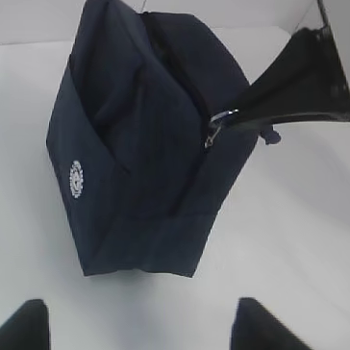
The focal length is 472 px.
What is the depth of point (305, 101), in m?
0.25
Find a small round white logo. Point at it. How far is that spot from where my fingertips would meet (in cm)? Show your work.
Where the fingertips would meet: at (141, 331), depth ~ 12.0 cm
Small round white logo: at (77, 178), depth ~ 42.4 cm
Ahead = object depth - fingertip depth = 42.4 - 12.0 = 30.4 cm
Right of the fingertips ~ -5.2 cm
Down from the fingertips ~ -5.8 cm
Distance = sqrt(ahead**2 + right**2 + down**2) = sqrt(30.4**2 + (-5.2)**2 + (-5.8)**2) = 31.4 cm
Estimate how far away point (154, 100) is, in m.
0.33
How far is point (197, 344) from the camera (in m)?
0.46
